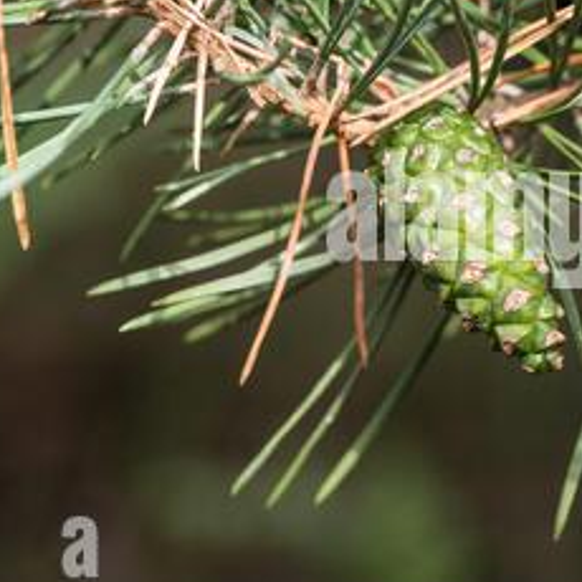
Measured in 3D, the distance from the brown pine needle located at (1, 46) to the green pine cone located at (469, 231) is 69 millimeters.
Measured from the camera, the brown pine needle located at (1, 46) is 270 millimeters away.
The green pine cone located at (469, 231) has a depth from the camera of 281 millimeters.
Going straight from the surface at (466, 292) to the surface at (512, 229) covers 11 millimeters.
In this image, the depth of the surface at (466, 292) is roughly 283 millimeters.
Measured from the camera, the surface at (512, 229) is 284 millimeters away.
